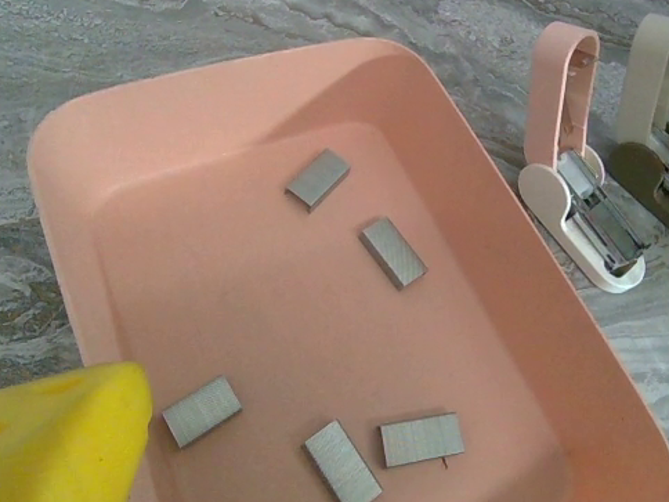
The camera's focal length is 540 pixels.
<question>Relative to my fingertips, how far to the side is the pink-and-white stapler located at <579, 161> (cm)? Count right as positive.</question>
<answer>7</answer>
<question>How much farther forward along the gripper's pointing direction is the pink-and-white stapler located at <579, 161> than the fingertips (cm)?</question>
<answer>14</answer>
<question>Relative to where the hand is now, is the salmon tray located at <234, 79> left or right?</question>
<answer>left</answer>
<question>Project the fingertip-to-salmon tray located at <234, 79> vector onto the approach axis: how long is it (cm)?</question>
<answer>11</answer>
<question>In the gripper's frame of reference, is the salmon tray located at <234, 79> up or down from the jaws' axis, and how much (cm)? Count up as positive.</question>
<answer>3</answer>
